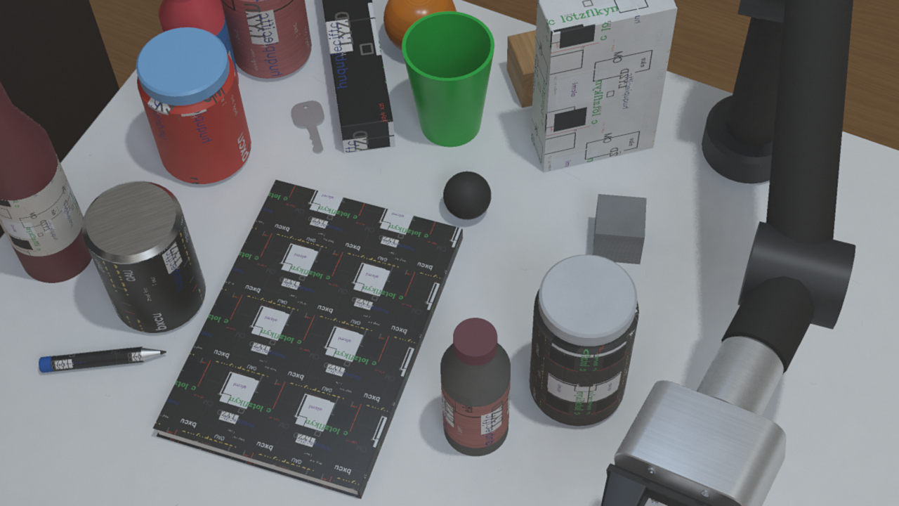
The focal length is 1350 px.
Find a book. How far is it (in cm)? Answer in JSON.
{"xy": [312, 338], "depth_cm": 104.4}
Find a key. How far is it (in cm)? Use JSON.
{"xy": [310, 121], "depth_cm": 117.7}
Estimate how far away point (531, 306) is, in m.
1.073
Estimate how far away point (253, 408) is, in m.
1.012
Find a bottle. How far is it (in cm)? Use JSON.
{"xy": [475, 389], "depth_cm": 91.9}
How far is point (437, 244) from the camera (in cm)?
109.0
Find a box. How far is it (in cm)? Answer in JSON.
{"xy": [598, 77], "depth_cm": 105.8}
